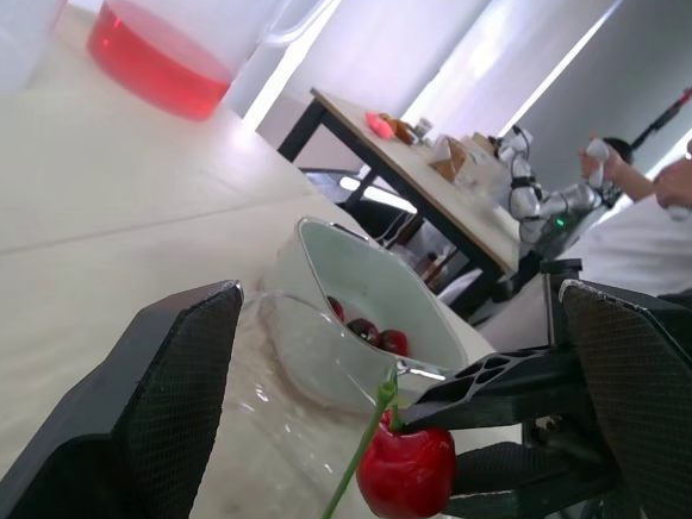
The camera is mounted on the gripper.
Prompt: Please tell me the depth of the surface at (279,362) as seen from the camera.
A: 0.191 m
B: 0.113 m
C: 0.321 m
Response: C

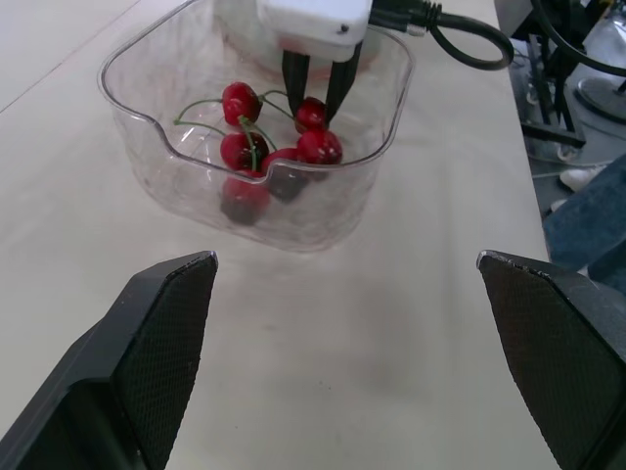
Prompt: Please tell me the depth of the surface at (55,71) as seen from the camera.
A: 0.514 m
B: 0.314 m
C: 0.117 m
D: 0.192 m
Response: B

